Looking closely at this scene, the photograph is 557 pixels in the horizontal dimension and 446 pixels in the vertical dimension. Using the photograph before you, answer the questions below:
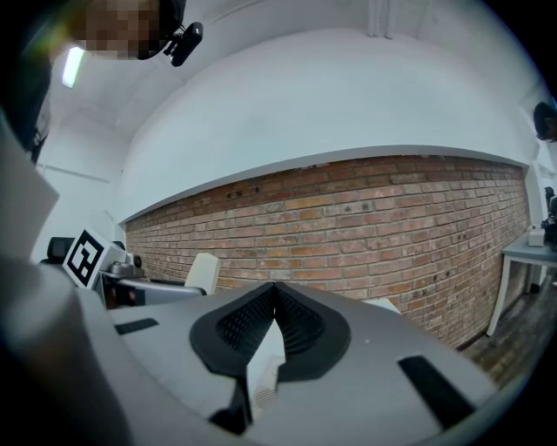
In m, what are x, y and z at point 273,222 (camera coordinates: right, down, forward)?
(-0.022, 0.011, 0.670)

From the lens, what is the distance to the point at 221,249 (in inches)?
29.76

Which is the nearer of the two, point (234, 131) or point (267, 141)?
point (267, 141)

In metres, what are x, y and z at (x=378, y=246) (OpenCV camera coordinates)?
(0.457, 0.117, 0.511)

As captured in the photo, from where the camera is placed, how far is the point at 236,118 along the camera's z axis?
63.7cm

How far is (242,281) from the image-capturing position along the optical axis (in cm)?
69.7

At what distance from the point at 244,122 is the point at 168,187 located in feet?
2.329

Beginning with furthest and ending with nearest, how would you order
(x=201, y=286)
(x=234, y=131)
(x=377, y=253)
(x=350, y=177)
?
(x=234, y=131)
(x=350, y=177)
(x=377, y=253)
(x=201, y=286)

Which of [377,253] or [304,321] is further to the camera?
[377,253]

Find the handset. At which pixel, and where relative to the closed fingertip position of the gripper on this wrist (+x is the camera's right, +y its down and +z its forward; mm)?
(203, 272), offset (-83, 10, 34)

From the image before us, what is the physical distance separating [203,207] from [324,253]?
0.805 m

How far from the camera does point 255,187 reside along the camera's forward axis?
71.7cm

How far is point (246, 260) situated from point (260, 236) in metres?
0.157

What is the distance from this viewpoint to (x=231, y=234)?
0.743 metres

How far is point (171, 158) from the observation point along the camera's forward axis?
81.7 centimetres

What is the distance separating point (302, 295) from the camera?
0.078 metres

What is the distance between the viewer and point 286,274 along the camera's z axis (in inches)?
24.68

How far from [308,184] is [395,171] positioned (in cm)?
45.4
